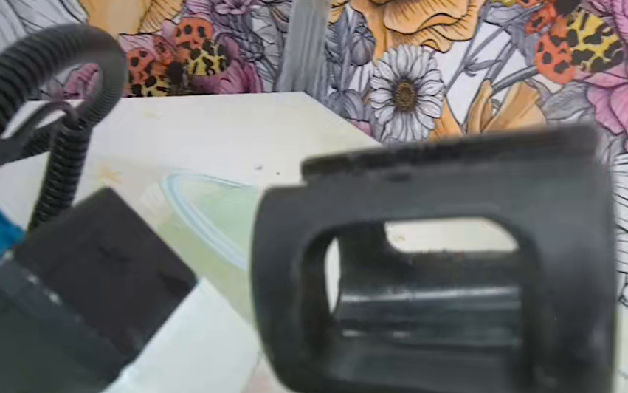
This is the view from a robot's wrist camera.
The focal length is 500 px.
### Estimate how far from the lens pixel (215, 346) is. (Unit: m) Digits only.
0.092

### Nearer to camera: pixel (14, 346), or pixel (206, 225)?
pixel (14, 346)

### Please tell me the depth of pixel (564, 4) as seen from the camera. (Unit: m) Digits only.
0.487

